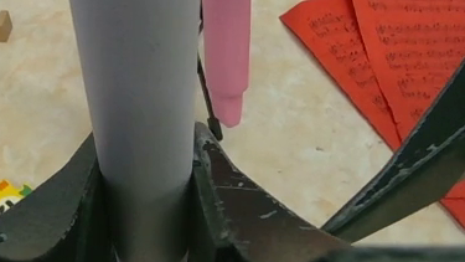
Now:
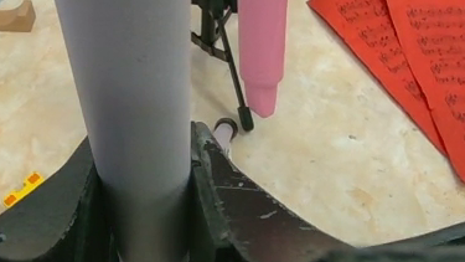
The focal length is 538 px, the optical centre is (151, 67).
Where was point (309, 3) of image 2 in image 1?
[281, 18]
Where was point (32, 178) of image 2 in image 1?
[1, 185]
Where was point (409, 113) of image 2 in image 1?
[375, 126]
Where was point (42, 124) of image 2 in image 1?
[14, 133]
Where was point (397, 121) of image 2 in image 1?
[363, 133]
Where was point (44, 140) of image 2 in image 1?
[15, 149]
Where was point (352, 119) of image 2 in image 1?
[320, 131]
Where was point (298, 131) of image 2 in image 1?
[266, 142]
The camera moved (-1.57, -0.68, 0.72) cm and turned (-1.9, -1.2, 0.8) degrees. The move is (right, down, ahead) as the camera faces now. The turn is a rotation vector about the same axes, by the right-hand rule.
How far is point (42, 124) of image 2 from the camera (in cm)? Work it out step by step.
Same point in image 1: (14, 133)
Lens distortion: small
With the camera's turn undone = (14, 133) rotated by (1.9, 1.2, -0.8) degrees = (27, 116)
Shift in x = 27 − 42 = -15 px
Pixels from centre = 27 − 151 = -124 px
Depth = (focal length × move right − pixels from centre × move ahead) / shift = (538 × (-1.57) − (-124) × 0.72) / (-15) = (-844.66 − (-89.28)) / (-15) = -755.38 / (-15) = 50.4 cm
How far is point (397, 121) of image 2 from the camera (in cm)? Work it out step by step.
Same point in image 1: (363, 133)
Lens distortion: small
With the camera's turn undone = (363, 133) rotated by (1.9, 1.2, -0.8) degrees = (376, 112)
Shift in x = 376 − 397 = -21 px
Pixels from centre = 376 − 151 = 225 px
Depth = (focal length × move right − pixels from centre × move ahead) / shift = (538 × (-1.57) − 225 × 0.72) / (-21) = (-844.66 − 162) / (-21) = -1006.66 / (-21) = 47.9 cm
